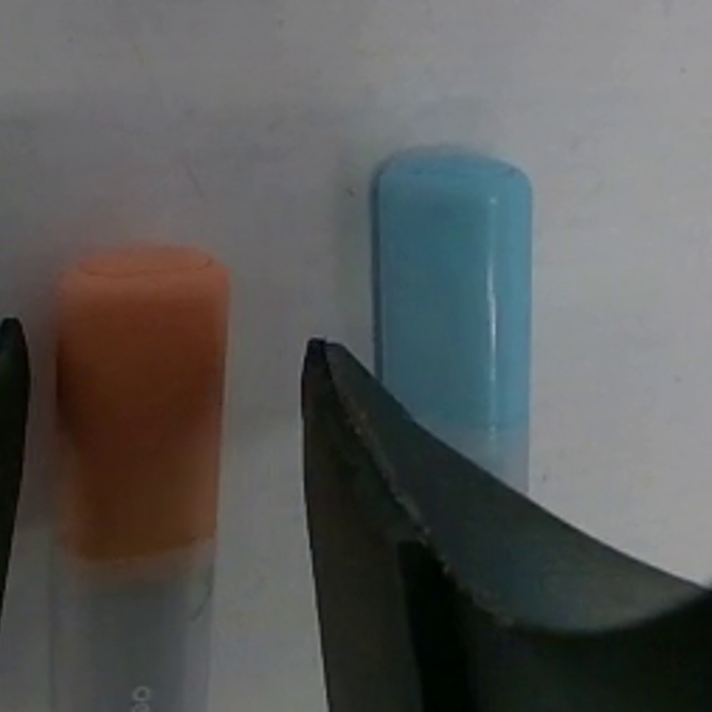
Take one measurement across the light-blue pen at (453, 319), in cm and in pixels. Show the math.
Actual size: about 2.3 cm
Opposite edges: (375, 319), (530, 319)
Size in pixels = 530 - 375 = 155 px
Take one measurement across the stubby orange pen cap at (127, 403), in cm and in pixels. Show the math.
Actual size: about 2.1 cm
Opposite edges: (60, 403), (220, 403)
Size in pixels = 220 - 60 = 160 px
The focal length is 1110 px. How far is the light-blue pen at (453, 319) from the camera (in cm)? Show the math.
Depth = focal length * actual size / size in pixels = 1110 * 2.3 / 155 = 16.5 cm
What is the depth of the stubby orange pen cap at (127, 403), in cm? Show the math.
Depth = focal length * actual size / size in pixels = 1110 * 2.1 / 160 = 14.6 cm
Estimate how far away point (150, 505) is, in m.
0.146
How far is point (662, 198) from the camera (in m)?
0.197
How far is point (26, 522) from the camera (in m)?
0.157
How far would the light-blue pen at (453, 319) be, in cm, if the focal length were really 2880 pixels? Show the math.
Depth = focal length * actual size / size in pixels = 2880 * 2.3 / 155 = 42.7 cm
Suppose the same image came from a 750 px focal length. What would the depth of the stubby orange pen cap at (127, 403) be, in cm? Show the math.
Depth = focal length * actual size / size in pixels = 750 * 2.1 / 160 = 9.8 cm
